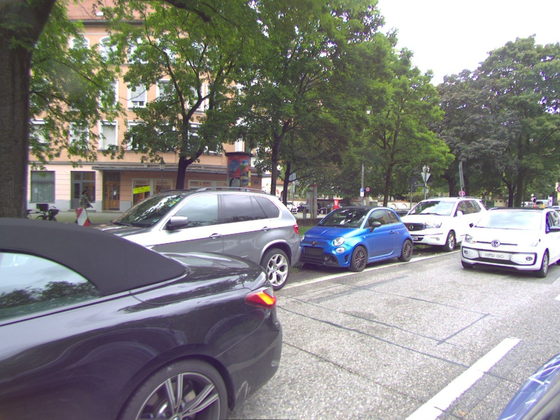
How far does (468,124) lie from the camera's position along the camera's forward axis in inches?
1218

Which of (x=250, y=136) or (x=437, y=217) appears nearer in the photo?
(x=437, y=217)

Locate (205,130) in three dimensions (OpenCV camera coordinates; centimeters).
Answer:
(-304, -313, 1402)

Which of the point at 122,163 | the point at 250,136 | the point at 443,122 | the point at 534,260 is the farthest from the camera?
the point at 443,122

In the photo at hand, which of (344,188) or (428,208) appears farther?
(344,188)

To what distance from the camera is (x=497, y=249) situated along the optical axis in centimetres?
794

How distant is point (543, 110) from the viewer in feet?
114

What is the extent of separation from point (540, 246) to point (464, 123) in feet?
94.5

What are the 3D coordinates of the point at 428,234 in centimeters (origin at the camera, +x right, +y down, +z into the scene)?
(483, 76, 1166)

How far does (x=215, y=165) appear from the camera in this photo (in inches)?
1201

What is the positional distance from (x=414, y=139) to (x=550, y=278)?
12161 mm

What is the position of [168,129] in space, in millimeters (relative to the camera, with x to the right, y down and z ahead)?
(-6447, -4447, 19635)

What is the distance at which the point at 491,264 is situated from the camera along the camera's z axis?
796cm

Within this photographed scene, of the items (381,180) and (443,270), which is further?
(381,180)

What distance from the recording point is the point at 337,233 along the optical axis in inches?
317

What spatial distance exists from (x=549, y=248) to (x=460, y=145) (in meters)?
25.3

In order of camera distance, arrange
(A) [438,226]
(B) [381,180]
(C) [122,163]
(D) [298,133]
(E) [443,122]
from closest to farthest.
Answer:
(A) [438,226]
(D) [298,133]
(C) [122,163]
(E) [443,122]
(B) [381,180]

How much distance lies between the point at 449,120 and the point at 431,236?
2902cm

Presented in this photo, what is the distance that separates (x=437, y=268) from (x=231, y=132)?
423 inches

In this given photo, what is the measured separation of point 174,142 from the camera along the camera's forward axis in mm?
17404

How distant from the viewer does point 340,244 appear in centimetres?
782

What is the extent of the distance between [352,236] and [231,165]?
41.3 feet

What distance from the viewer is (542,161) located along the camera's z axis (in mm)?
30830
